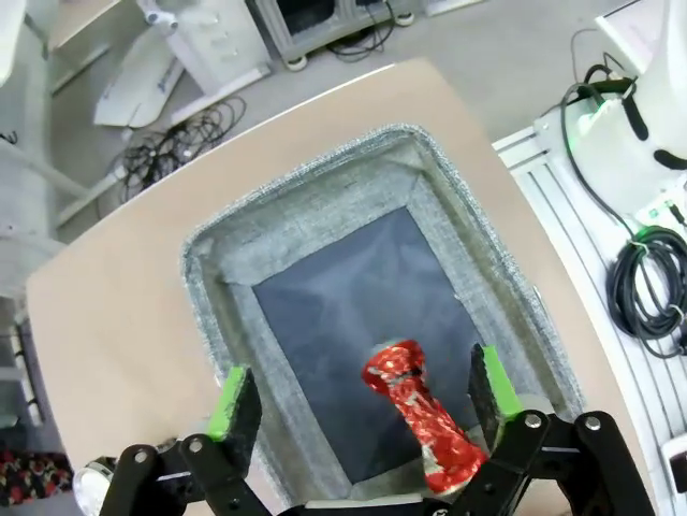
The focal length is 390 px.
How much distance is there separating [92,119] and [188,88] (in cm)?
57.0

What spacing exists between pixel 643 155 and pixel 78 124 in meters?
2.181

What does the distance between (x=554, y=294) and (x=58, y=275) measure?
56.1cm

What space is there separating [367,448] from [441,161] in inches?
9.54

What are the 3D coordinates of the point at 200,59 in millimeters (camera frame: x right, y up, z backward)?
(-534, 754, -1240)

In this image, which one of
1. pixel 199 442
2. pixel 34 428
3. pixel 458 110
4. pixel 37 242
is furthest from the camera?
pixel 34 428

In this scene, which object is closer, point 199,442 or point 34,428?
point 199,442

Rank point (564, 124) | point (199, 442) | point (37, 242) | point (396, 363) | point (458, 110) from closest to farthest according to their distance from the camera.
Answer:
point (199, 442), point (396, 363), point (458, 110), point (564, 124), point (37, 242)

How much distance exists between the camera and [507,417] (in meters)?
0.096

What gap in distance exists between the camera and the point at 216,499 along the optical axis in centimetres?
7.5

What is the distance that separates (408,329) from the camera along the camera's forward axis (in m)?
0.329

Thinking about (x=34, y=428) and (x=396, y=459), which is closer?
(x=396, y=459)

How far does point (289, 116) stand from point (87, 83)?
2.011 metres

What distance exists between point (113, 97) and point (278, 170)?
1.658 meters

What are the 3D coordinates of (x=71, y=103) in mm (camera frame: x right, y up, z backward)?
(-1489, 871, -1628)

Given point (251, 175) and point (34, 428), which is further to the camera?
point (34, 428)

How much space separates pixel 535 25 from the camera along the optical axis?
1300 millimetres

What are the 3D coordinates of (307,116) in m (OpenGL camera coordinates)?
(-0.039, 0.156, -0.393)

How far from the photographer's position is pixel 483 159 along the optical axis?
357 millimetres

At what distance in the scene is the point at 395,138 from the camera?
11.79 inches

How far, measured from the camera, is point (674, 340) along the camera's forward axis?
0.400 m

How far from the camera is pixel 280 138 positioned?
39.1cm

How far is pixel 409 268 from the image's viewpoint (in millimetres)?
340
